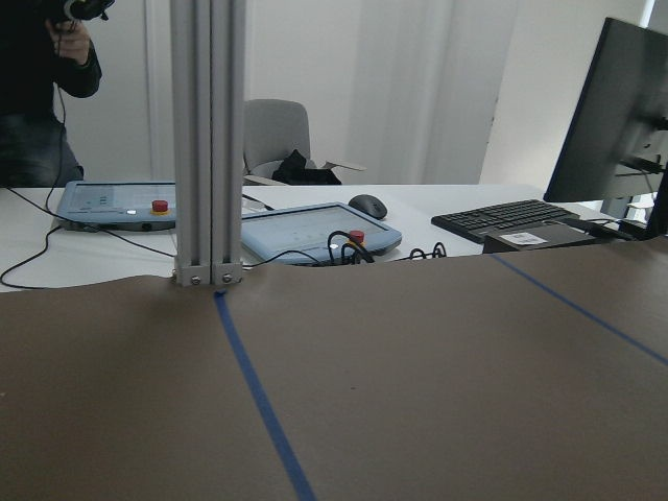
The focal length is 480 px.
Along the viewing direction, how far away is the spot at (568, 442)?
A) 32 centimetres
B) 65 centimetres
A) 32 centimetres
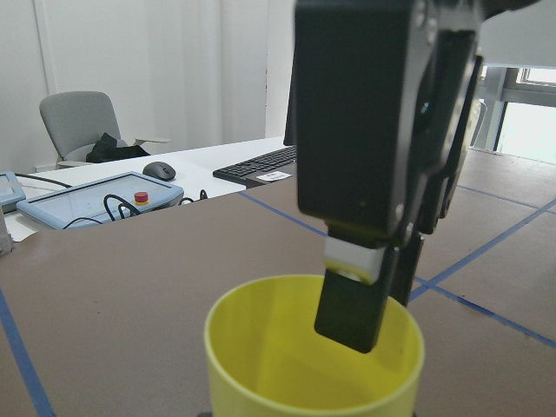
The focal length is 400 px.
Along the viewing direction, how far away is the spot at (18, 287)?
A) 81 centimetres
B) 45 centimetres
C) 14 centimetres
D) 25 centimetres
B) 45 centimetres
